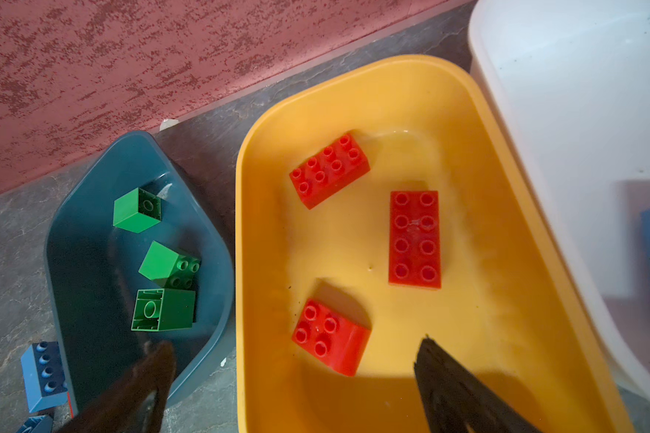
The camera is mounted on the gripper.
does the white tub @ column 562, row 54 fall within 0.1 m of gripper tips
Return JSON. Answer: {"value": false}
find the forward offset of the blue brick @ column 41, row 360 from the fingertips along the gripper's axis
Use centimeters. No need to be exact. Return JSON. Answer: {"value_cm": 12}
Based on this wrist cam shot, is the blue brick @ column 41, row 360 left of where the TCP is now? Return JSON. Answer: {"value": true}
